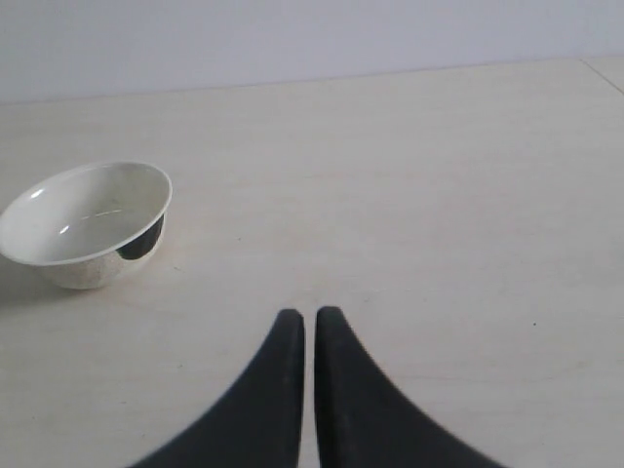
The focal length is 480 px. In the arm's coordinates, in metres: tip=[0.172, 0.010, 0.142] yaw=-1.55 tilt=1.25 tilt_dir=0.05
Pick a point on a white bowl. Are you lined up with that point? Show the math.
White bowl: pixel (88, 226)
Where the gripper would land if lowered straight down: below the image
Gap right in the image ≈ -0.198 m
Gap up in the image ≈ 0.241 m
Image right, in the arm's axes = (cos(yaw), sin(yaw)) = (cos(-1.55), sin(-1.55)) = (0.021, -1.000)
Image up, in the arm's axes = (-sin(yaw), cos(yaw)) = (1.000, 0.021)
Move = gap right × image right + gap up × image up = -0.198 × (0.021, -1.000) + 0.241 × (1.000, 0.021) = (0.237, 0.203) m
Goal = tip + move = (0.172, 0.010) + (0.237, 0.203) = (0.409, 0.213) m
Length of the move = √(0.237² + 0.203²) = 0.312 m
Lined up (within 0.02 m)? 0.312 ≥ 0.02, so no
